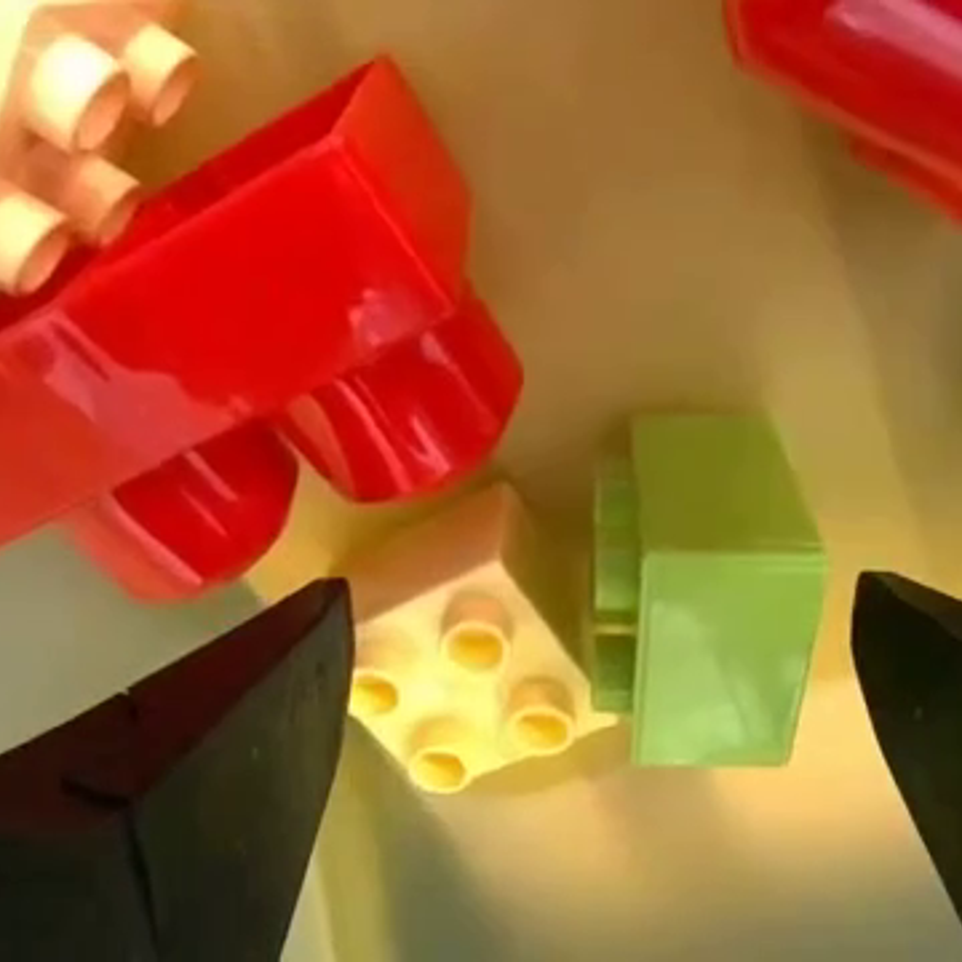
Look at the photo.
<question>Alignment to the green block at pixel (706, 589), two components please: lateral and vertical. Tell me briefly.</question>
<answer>About 0.7 centimeters to the right and 1.2 centimeters up.</answer>
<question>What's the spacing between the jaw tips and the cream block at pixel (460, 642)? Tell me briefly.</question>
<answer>About 2.1 centimeters.</answer>
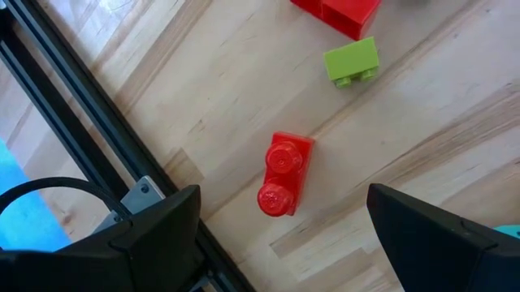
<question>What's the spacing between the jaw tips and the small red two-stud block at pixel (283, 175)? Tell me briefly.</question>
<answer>About 9.0 centimeters.</answer>
